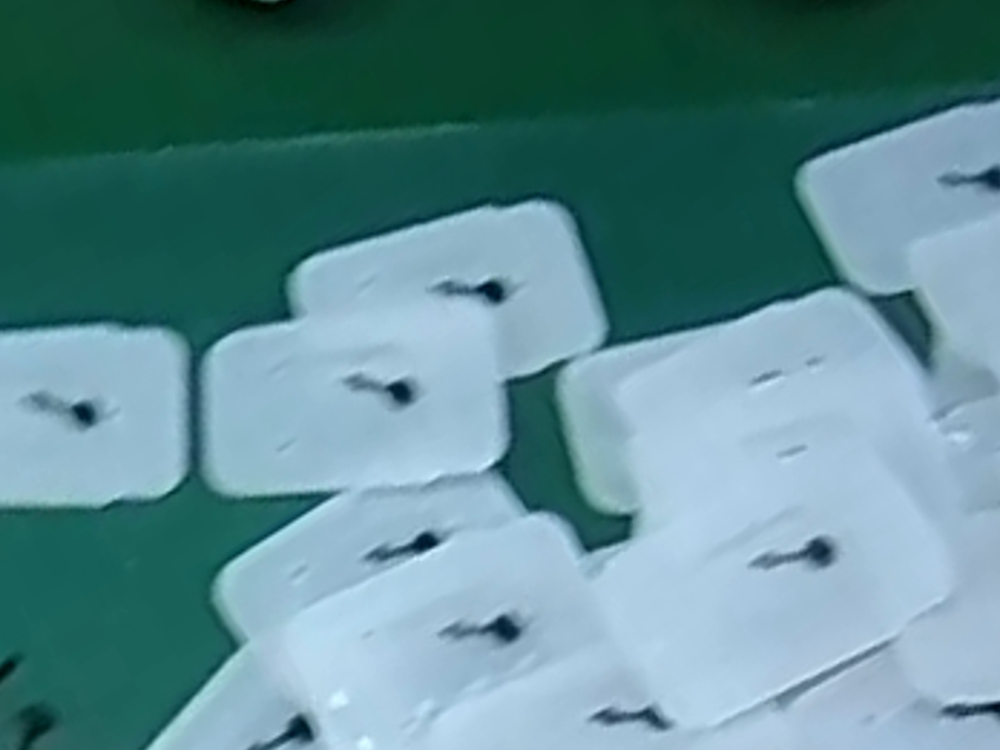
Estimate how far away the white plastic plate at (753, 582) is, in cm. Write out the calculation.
Edge pixels: (625, 660), (921, 506)
True size ≈ 7.2 cm
Apparent size = √((921 − 625)² + (660 − 506)²) = 334 px
Focal length ≈ 1810 px
Distance from the camera = focal length × true size / apparent size = 1810 × 7.2 / 334 = 39.0 cm
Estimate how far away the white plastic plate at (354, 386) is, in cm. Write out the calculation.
Edge pixels: (200, 416), (506, 382)
True size ≈ 7.3 cm
Apparent size = √((506 − 200)² + (416 − 382)²) = 308 px
Distance from the camera = focal length × true size / apparent size = 1810 × 7.3 / 308 = 42.9 cm
